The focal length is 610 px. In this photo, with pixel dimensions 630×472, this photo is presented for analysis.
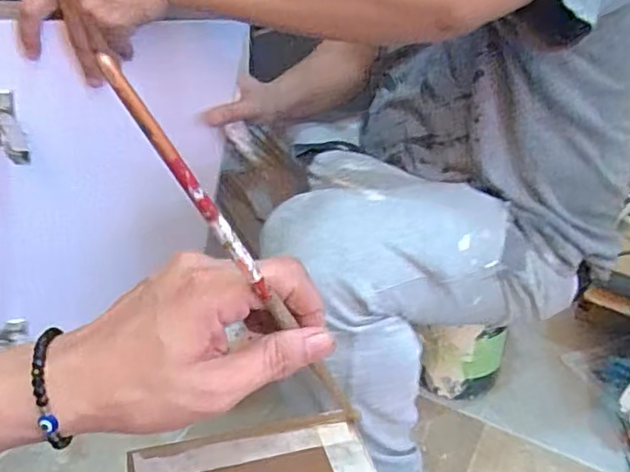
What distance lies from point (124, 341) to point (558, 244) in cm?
59.8

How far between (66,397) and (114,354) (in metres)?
0.030

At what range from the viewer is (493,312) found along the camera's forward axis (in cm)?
76.5

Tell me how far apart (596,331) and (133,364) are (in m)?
1.135

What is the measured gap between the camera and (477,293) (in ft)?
2.244

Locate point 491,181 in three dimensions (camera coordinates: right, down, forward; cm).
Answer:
(20.7, -6.4, 72.8)

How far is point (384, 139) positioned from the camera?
833 millimetres

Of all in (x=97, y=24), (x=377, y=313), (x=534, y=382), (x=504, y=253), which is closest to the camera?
(x=97, y=24)

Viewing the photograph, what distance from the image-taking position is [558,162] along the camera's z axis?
0.733 meters

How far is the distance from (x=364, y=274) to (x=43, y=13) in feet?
1.245

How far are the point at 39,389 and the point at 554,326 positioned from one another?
1.139 m

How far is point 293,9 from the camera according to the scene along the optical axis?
0.520m

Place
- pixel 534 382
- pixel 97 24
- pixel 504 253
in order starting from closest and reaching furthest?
pixel 97 24 → pixel 504 253 → pixel 534 382

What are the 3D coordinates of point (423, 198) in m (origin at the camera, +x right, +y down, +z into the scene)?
(0.112, -0.038, 0.640)

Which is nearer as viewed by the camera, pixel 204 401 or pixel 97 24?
pixel 204 401

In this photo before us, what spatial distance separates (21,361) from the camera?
0.986 feet

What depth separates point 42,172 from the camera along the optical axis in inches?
25.57

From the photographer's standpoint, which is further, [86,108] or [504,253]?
[504,253]

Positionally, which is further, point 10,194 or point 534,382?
point 534,382

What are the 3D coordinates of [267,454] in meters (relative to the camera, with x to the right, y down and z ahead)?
(-0.030, 0.138, 0.388)

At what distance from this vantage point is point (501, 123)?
2.306 ft

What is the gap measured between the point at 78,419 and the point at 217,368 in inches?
2.76

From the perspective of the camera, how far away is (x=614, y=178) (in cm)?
76.3
